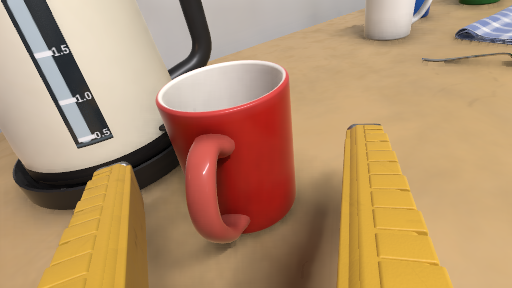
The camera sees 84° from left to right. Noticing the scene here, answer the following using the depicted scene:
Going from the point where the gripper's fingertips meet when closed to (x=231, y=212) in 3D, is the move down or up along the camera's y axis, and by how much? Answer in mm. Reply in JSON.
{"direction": "down", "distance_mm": 31}

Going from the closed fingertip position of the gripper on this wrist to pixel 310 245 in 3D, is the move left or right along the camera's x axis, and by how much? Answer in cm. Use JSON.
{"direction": "right", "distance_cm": 4.3}

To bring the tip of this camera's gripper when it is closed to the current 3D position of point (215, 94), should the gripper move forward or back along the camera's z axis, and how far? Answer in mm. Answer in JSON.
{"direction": "forward", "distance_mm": 43}

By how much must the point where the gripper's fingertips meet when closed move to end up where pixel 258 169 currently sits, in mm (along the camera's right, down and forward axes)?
(10, 2, -6)

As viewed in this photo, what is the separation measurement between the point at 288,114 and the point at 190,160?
67 millimetres

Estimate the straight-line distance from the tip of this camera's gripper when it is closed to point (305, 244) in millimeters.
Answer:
66

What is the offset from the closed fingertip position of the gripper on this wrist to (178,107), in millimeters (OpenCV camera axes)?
(-43, -36, 23)

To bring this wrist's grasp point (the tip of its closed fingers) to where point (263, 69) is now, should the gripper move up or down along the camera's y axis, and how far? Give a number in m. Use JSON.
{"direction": "up", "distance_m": 0.063}

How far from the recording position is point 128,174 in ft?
0.48

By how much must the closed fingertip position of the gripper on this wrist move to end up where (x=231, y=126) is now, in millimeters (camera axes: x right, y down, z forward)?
(-4, -21, -25)

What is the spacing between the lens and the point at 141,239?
4.80 inches

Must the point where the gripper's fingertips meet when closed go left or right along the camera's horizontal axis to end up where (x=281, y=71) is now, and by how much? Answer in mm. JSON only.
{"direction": "right", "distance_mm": 24}

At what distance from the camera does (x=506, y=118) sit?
0.851ft

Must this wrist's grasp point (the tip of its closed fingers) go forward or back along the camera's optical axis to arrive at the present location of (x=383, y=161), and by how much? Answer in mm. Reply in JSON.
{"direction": "back", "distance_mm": 55}

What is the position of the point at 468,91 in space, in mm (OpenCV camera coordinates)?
(231, -57, 310)

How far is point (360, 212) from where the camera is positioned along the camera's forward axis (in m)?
0.09

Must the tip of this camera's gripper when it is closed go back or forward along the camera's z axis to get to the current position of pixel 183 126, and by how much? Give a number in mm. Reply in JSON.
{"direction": "back", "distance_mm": 21}

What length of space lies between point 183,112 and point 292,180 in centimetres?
9.0

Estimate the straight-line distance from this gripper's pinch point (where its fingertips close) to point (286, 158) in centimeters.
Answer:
2.9

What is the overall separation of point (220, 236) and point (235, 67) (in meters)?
0.12
